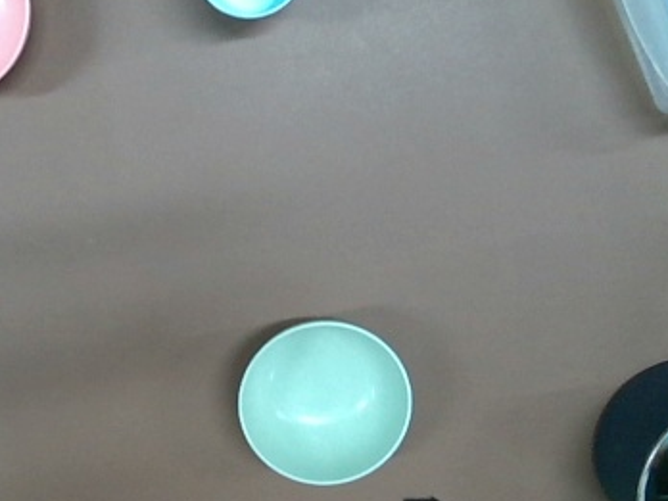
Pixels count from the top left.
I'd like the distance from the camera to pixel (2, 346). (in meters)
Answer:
0.597 m
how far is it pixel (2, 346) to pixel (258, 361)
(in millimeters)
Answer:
218 mm
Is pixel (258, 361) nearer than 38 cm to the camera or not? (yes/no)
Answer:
no
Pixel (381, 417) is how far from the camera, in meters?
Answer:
0.616 m
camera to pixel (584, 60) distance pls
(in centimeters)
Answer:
60.0 cm
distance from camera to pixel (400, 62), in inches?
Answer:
23.0 in
